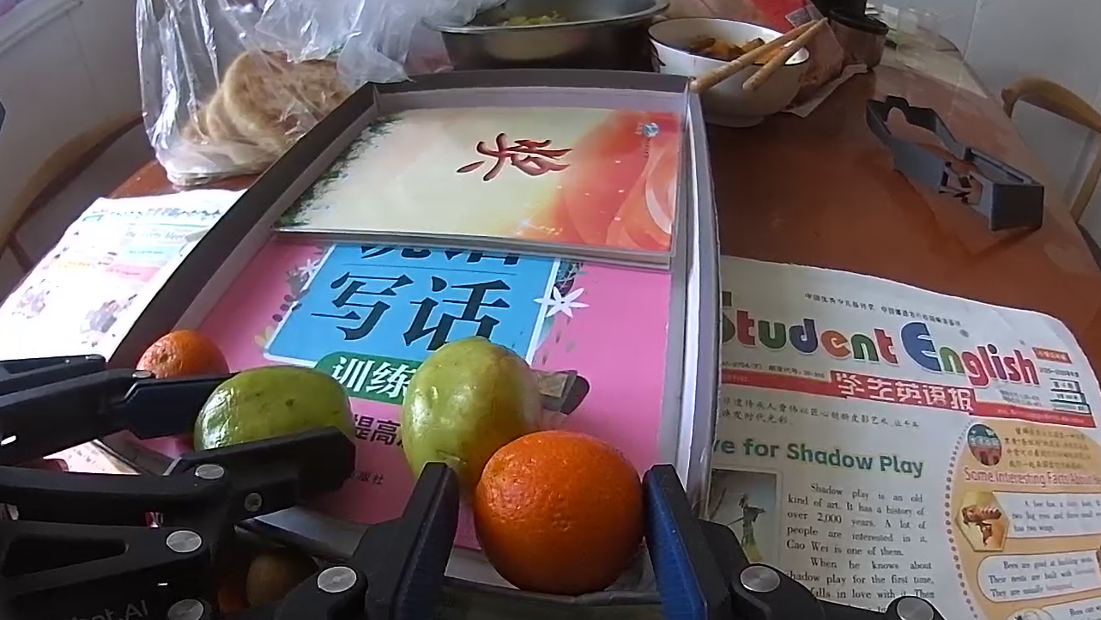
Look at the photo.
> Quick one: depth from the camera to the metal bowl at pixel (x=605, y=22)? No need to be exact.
~0.29 meters
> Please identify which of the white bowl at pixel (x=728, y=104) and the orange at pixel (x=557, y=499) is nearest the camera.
the orange
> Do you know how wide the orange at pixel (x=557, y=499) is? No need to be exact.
~0.04 meters
